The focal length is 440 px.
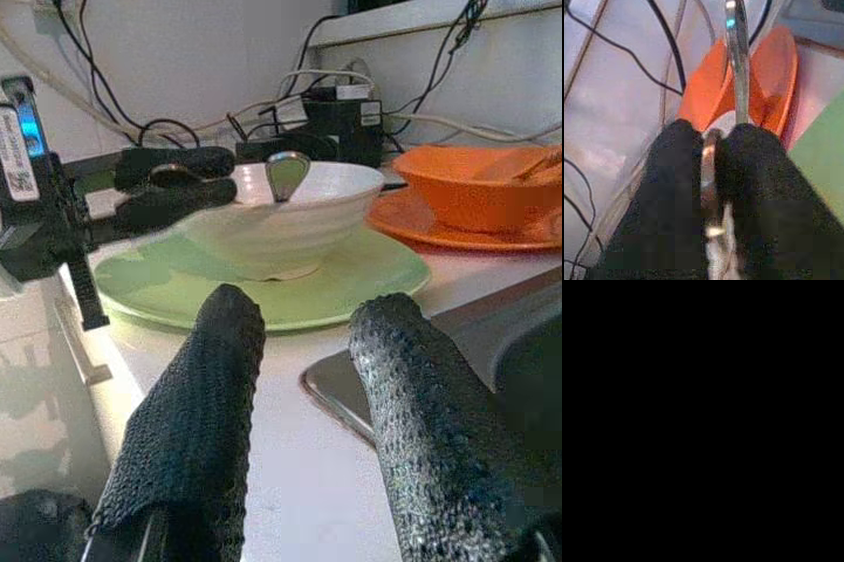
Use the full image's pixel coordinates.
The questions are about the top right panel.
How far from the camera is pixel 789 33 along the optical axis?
39.7 centimetres

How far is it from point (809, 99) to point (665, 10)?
28.5 centimetres

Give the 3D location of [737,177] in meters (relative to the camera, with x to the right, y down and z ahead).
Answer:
(0.006, 0.007, 0.086)

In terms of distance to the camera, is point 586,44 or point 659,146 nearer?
point 659,146

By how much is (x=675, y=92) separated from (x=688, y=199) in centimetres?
50.2

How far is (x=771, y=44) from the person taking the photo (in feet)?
1.396

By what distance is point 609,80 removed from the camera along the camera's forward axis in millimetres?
573

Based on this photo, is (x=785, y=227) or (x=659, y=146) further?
(x=659, y=146)

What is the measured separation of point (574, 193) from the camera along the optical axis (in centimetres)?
62.3

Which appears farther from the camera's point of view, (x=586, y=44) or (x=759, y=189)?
(x=586, y=44)

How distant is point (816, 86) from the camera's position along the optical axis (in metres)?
0.316

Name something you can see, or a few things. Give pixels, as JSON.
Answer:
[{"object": "spoon", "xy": [736, 18]}]

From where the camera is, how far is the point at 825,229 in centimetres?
6.7

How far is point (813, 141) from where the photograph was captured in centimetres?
25.3

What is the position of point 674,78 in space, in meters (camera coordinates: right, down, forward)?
(-0.039, -0.081, 0.566)

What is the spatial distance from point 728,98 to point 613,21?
0.929 feet

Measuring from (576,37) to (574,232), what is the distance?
0.944 feet

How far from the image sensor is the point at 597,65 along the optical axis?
1.857ft
